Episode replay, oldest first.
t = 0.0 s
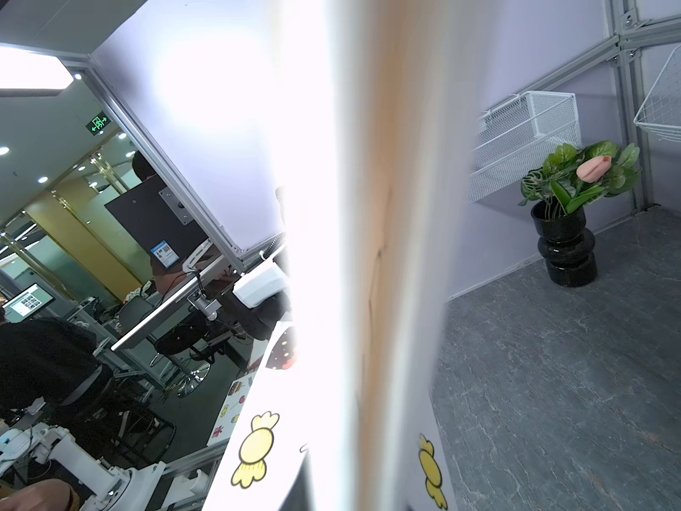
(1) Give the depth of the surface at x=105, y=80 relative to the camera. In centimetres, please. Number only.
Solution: 63.7
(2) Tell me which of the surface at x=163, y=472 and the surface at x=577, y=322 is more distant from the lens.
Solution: surface at x=163, y=472
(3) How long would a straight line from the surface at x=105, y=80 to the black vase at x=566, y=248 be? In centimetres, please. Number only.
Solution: 107.3
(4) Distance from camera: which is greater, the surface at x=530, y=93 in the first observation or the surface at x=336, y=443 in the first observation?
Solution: surface at x=530, y=93 in the first observation
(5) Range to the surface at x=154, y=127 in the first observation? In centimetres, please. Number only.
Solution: 68.4
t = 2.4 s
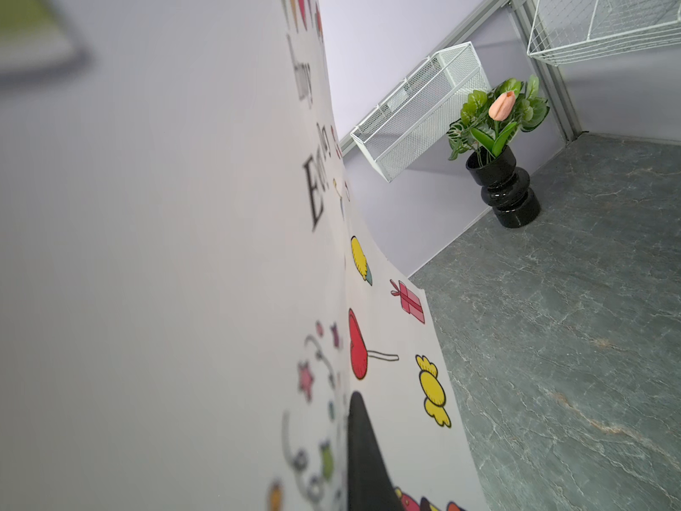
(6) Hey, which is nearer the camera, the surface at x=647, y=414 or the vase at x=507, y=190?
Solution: surface at x=647, y=414
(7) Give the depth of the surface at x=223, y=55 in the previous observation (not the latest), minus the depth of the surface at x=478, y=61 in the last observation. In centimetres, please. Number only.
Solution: 9.4
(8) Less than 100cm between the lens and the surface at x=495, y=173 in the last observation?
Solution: Yes.
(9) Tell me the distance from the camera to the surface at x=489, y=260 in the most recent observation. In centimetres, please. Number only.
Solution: 67.0
